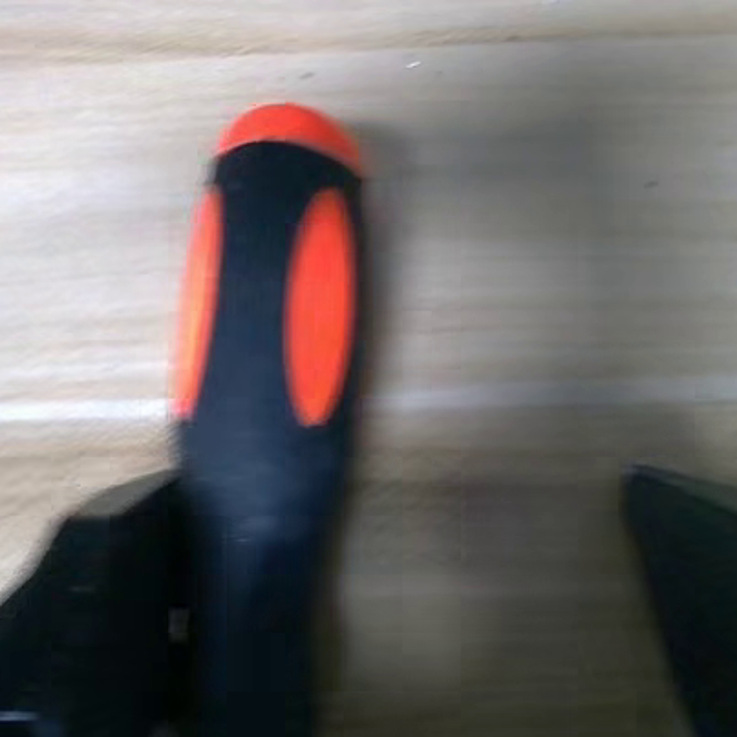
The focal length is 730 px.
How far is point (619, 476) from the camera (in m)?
0.106
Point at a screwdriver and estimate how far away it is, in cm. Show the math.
Location: (273, 299)
Endpoints: (178, 479), (340, 490)
Span in pixels = √((340 - 178)² + (490 - 479)²) = 162 px
Real span ≈ 2.1 cm
Distance from the camera = focal length · real span / span in pixels = 730 · 2.1 / 162 = 9.5 cm
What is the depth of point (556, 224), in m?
0.117
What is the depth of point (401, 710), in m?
0.097
